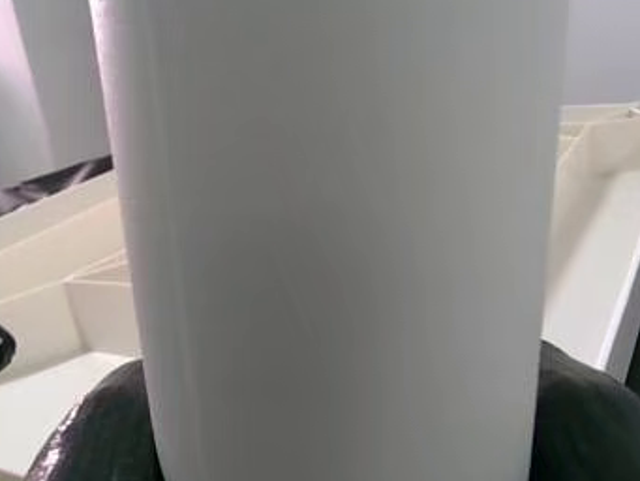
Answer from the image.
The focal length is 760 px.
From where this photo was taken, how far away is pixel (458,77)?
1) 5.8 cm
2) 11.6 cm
1) 5.8 cm
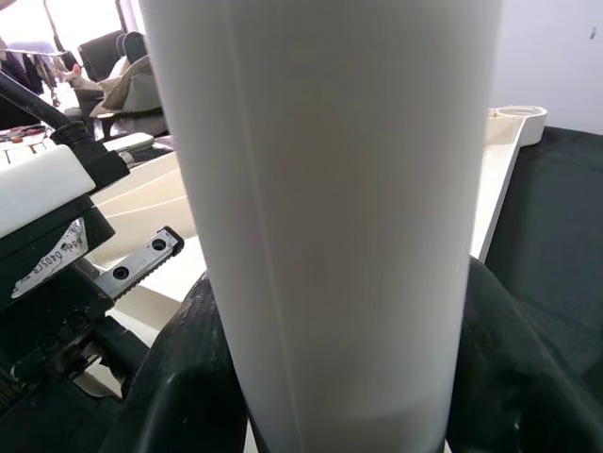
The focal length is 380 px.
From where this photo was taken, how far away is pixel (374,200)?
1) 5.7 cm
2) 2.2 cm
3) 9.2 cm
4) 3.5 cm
1) 5.7 cm
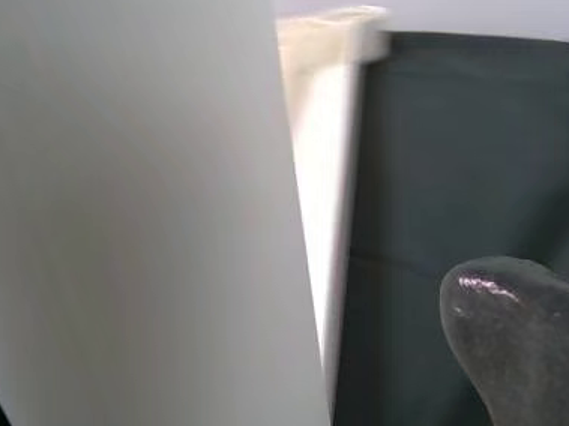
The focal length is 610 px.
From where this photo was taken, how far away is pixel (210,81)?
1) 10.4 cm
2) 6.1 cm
2) 6.1 cm
